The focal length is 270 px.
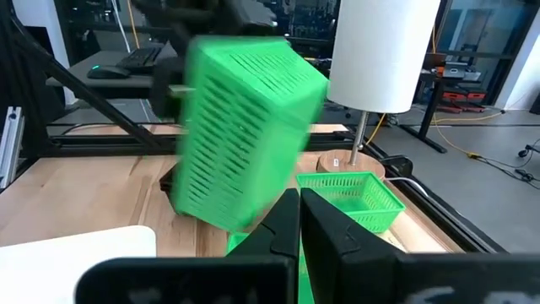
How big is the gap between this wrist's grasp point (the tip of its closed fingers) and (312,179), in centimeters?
38.3

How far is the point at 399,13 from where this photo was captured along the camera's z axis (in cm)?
40.5

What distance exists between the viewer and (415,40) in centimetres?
42.4

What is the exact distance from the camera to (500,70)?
13.696 ft

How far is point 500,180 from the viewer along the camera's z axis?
2.47m

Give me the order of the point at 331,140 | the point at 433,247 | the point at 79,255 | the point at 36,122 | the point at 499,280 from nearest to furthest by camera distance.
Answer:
the point at 499,280 → the point at 79,255 → the point at 433,247 → the point at 36,122 → the point at 331,140

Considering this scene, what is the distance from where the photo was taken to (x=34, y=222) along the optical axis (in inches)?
15.51

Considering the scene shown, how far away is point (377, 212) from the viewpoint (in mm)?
408

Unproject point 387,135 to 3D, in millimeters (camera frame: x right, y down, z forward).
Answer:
(1309, -196, 3236)

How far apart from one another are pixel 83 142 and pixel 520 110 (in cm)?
566.7

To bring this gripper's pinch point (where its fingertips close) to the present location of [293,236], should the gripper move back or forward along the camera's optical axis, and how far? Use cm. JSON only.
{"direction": "back", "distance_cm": 4.3}

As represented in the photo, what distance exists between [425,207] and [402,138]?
2920 millimetres

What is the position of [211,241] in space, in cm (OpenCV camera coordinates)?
(-9.5, 13.0, 39.4)

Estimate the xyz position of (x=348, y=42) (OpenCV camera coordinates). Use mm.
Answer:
(117, -181, 451)

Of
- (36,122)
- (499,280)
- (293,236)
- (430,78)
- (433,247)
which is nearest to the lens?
(499,280)

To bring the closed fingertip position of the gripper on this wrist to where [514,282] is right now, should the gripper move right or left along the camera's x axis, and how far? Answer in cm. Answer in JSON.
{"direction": "right", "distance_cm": 2.0}

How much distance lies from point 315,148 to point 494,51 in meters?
4.77

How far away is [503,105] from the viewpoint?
4.17 m

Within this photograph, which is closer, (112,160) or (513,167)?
(112,160)

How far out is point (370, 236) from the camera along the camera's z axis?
67mm

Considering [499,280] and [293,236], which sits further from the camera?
[293,236]

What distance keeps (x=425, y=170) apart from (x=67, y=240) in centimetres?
275.7

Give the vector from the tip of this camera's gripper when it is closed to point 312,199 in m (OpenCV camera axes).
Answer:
(0.001, -0.003, -0.017)

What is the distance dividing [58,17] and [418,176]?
3874 millimetres

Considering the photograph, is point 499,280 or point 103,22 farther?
point 103,22

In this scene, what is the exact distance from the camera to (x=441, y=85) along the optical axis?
3060mm

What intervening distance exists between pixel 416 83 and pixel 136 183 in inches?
21.02
